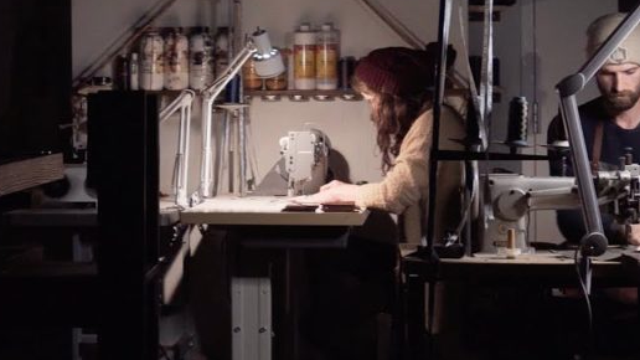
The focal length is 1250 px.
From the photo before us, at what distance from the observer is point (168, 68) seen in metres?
5.04

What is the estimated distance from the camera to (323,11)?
16.9 feet

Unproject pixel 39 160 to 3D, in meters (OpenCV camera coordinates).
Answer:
(-0.48, -0.03, 2.15)

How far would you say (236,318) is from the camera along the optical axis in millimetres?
4289

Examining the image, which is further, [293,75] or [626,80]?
[293,75]

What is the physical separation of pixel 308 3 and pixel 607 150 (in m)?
1.55

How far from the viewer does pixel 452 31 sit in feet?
16.7

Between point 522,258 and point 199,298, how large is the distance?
2315mm

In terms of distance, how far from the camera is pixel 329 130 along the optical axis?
17.0 feet

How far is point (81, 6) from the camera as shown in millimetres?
5259

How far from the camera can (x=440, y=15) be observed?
10.6 ft

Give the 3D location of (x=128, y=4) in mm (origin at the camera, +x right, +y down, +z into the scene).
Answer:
(-800, -733, 5232)

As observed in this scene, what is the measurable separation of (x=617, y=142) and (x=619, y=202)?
1.01 m

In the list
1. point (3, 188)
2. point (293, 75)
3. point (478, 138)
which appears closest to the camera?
point (3, 188)

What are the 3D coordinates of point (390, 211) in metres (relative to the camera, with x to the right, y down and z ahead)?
(0.25, 0.11, 4.41)

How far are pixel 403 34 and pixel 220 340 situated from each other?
1511 mm

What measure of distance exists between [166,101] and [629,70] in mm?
1940

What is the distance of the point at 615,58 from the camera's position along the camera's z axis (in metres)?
4.07

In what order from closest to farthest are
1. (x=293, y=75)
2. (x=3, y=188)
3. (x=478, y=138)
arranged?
1. (x=3, y=188)
2. (x=478, y=138)
3. (x=293, y=75)

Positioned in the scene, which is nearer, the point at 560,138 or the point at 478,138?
the point at 478,138

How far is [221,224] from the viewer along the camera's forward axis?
4234mm

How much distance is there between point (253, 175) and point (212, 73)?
47 cm

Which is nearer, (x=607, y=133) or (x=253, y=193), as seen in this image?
(x=607, y=133)
